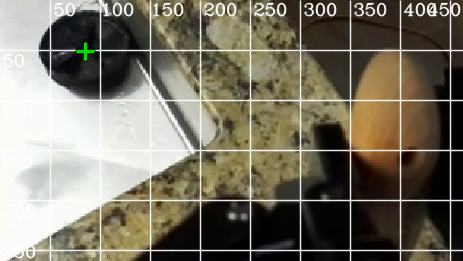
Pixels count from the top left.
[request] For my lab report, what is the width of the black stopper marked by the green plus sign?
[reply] About 8.9 cm
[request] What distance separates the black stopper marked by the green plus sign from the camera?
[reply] About 61.5 cm
